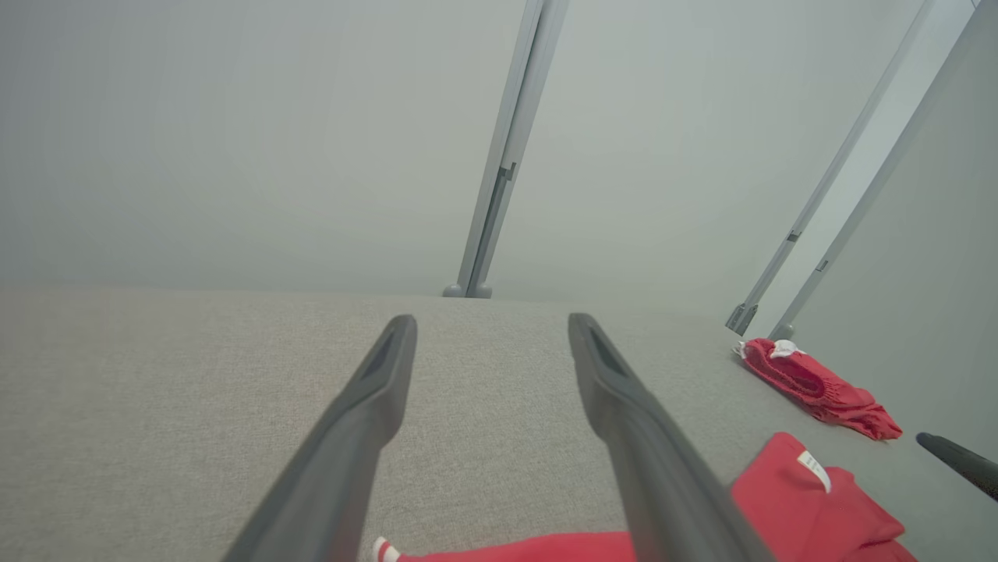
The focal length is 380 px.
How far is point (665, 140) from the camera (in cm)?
78.7
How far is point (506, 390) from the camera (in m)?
0.327
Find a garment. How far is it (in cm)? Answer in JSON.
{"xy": [840, 404], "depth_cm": 42.8}
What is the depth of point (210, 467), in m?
0.209
